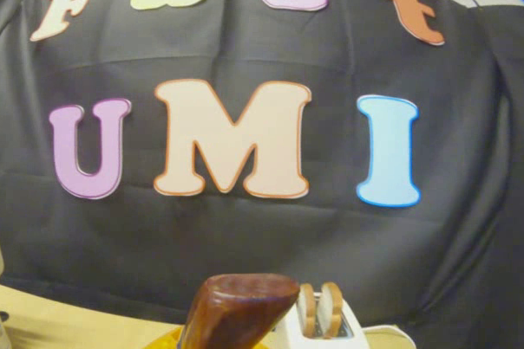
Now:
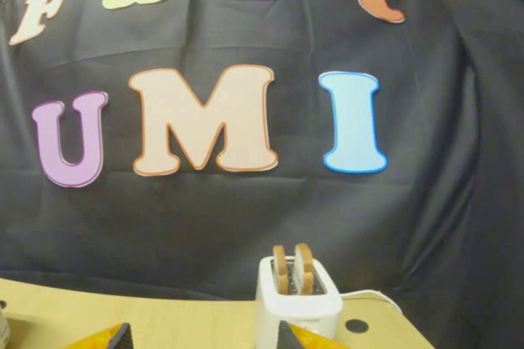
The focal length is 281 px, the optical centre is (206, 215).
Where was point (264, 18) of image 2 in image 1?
[302, 31]
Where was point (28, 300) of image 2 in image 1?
[32, 313]
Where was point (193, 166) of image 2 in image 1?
[219, 189]
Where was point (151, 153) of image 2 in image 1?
[174, 171]
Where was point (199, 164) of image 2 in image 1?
[225, 186]
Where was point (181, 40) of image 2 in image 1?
[214, 49]
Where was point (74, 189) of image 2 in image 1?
[88, 200]
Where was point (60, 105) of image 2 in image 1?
[79, 110]
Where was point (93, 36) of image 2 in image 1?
[119, 38]
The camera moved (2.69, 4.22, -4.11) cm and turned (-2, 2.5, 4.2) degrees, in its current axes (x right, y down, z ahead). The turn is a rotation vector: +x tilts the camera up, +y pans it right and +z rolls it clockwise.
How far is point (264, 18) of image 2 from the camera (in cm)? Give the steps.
In image 1: (302, 31)
Lens distortion: too large to triangulate
Estimated depth ≈ 56.5 cm
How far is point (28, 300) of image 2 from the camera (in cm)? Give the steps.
In image 1: (32, 313)
Lens distortion: too large to triangulate
Estimated depth ≈ 59.7 cm
